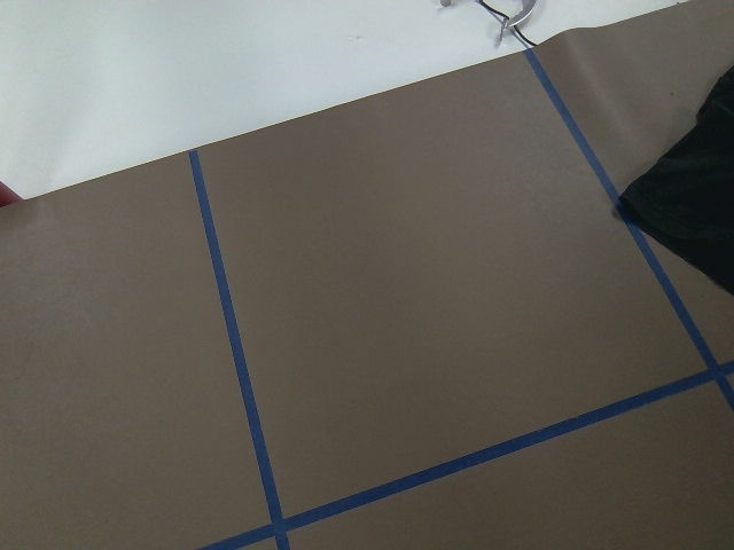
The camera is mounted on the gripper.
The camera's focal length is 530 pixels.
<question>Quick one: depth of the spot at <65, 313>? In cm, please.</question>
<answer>About 53 centimetres.</answer>
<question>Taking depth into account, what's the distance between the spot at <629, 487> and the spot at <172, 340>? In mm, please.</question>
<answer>About 425 millimetres.</answer>
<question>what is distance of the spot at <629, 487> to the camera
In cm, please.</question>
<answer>About 44 centimetres.</answer>
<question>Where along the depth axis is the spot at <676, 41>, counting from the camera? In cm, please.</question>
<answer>About 61 centimetres.</answer>
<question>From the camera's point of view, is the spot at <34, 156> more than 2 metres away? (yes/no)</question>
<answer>No.</answer>
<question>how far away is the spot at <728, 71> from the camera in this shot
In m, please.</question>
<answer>About 0.58 metres.</answer>
